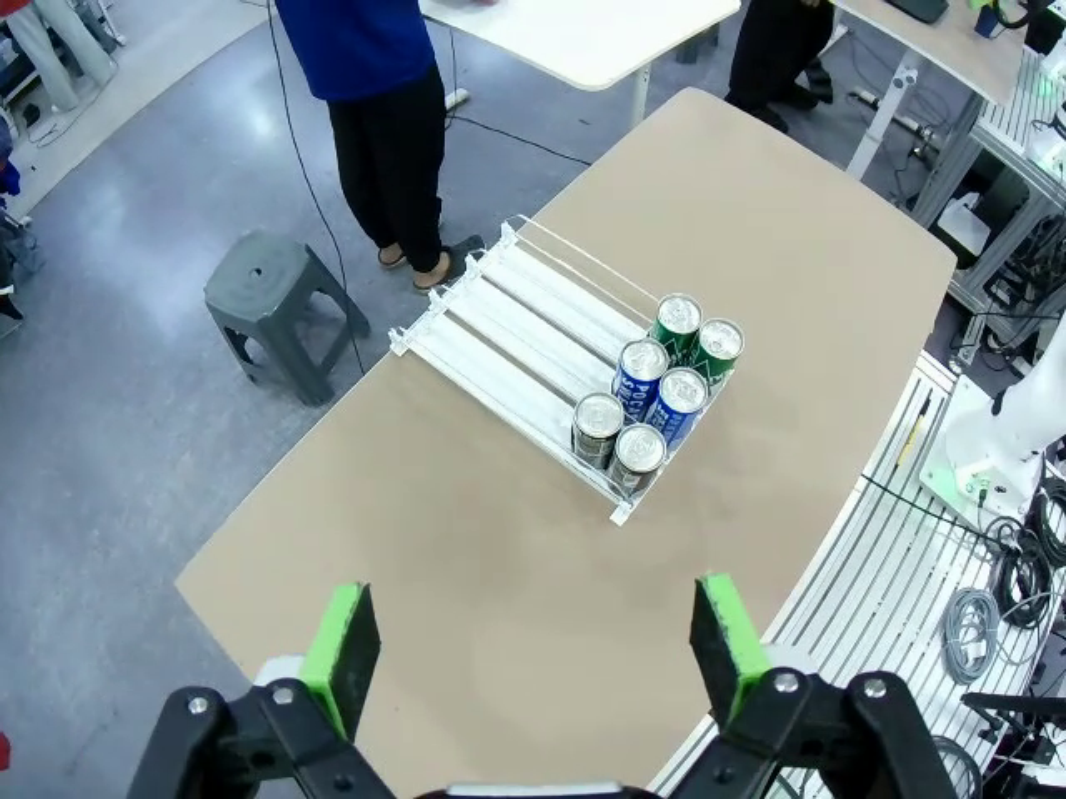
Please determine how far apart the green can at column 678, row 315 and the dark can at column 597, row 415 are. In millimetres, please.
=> The distance is about 146 mm.
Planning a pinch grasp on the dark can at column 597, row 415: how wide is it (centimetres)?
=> About 4.6 cm.
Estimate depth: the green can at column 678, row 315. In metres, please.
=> Somewhere near 0.639 m.
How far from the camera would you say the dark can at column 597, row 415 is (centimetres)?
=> About 61.4 cm.
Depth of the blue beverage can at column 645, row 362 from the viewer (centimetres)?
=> About 61.7 cm from the camera.
